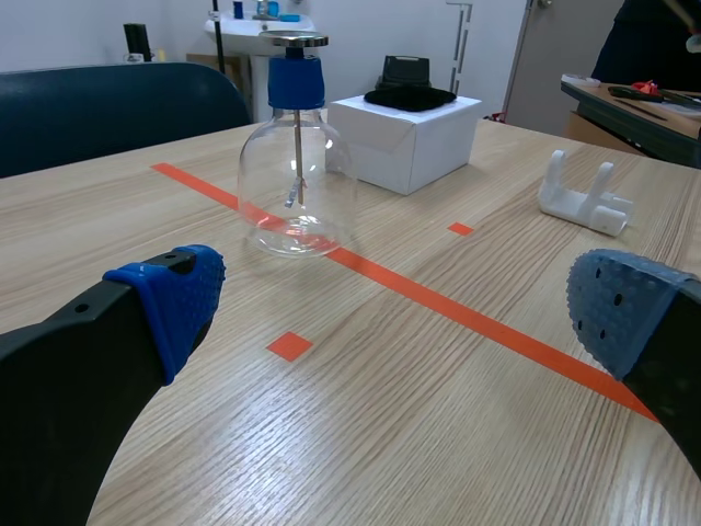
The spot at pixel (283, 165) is 0.077 m above the tabletop.
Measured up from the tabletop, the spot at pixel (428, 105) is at 0.084 m.
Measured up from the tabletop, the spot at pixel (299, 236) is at 0.026 m.
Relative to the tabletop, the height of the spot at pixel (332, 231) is 0.027 m.
